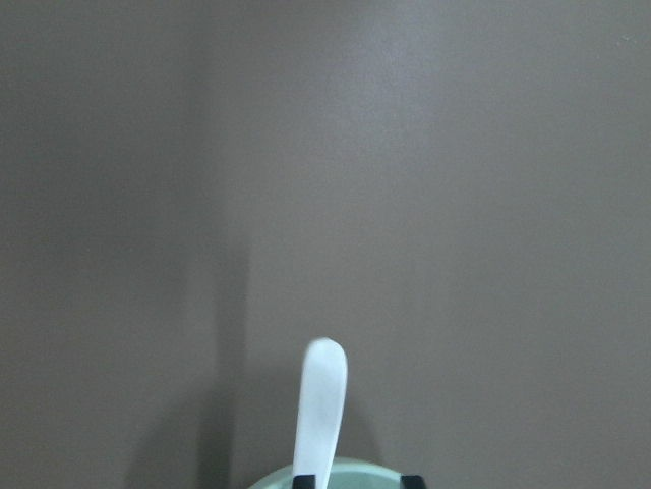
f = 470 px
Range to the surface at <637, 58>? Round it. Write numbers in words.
Thirteen inches
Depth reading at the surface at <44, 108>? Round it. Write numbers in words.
Nine inches
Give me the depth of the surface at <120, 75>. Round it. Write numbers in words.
Nine inches
